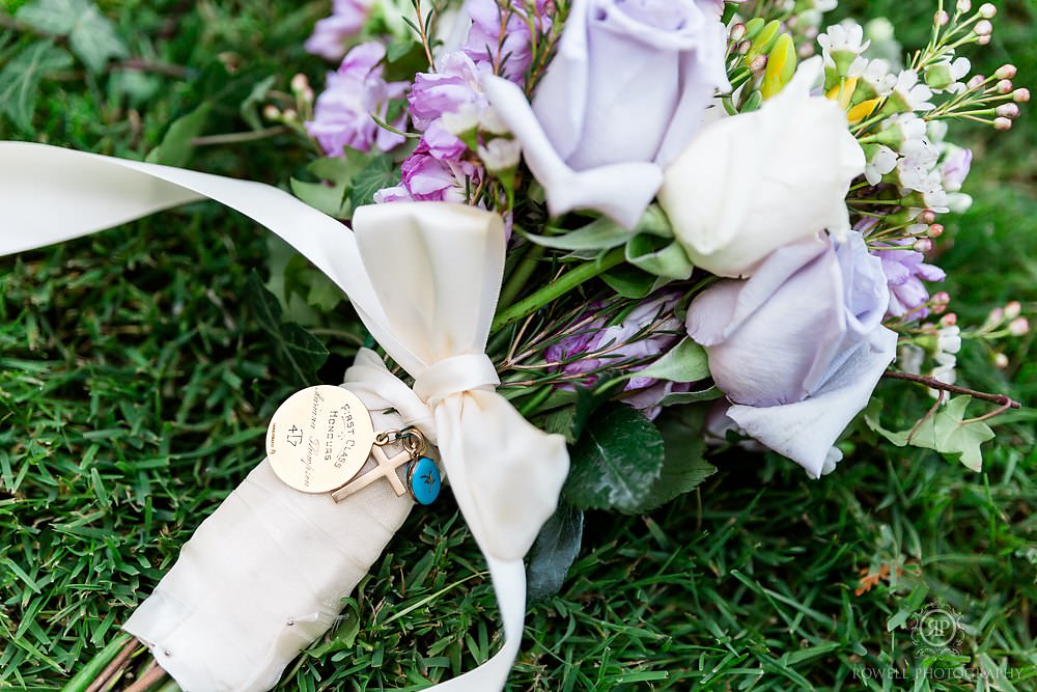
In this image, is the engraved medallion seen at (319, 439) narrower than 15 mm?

no

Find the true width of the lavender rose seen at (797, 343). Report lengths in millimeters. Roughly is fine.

53 mm

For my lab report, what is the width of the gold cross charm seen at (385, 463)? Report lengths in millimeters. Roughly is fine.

15 mm

